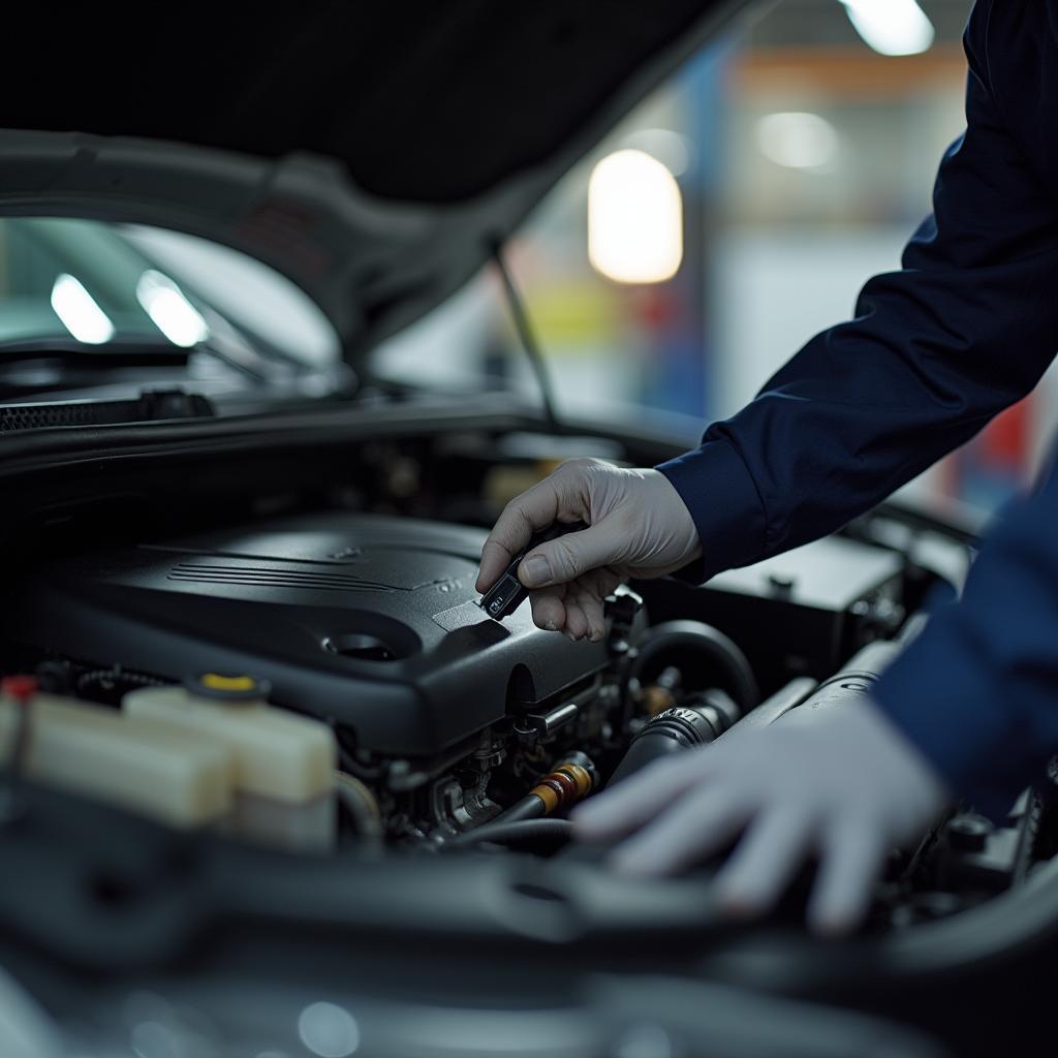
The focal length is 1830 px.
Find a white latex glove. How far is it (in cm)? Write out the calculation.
Pixel: (777, 810)
Opposite edges: (577, 833), (944, 795)
Size in the image = √((944 − 577)² + (833 − 795)²) = 369 px
Physical size ≈ 17.1 cm
Depth = focal length × physical size / size in the image = 1830 × 17.1 / 369 = 84.8 cm
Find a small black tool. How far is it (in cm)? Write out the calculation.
Pixel: (510, 580)
Opposite edges: (488, 614), (571, 522)
Size in the image = √((571 − 488)² + (614 − 522)²) = 124 px
Physical size ≈ 7.7 cm
Depth = focal length × physical size / size in the image = 1830 × 7.7 / 124 = 113.6 cm
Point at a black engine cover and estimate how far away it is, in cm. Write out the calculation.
Pixel: (312, 623)
Opposite edges: (25, 585), (604, 661)
Size in the image = √((604 − 25)² + (661 − 585)²) = 584 px
Physical size ≈ 34.5 cm
Depth = focal length × physical size / size in the image = 1830 × 34.5 / 584 = 108.1 cm
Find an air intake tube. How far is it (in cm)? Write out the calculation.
Pixel: (679, 730)
Opposite edges: (610, 780), (733, 701)
Size in the image = √((733 − 610)² + (780 − 701)²) = 146 px
Physical size ≈ 9.1 cm
Depth = focal length × physical size / size in the image = 1830 × 9.1 / 146 = 114.1 cm
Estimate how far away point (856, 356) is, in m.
1.215
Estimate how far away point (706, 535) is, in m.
1.166
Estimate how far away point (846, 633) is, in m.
1.356
